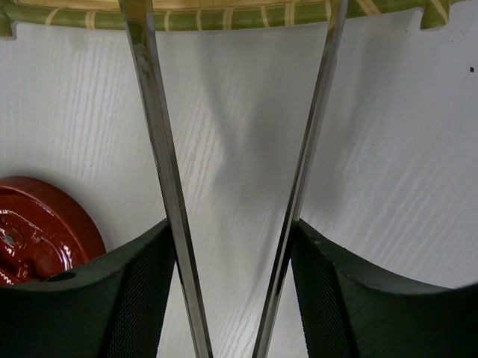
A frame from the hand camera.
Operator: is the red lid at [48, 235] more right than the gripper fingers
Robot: Nope.
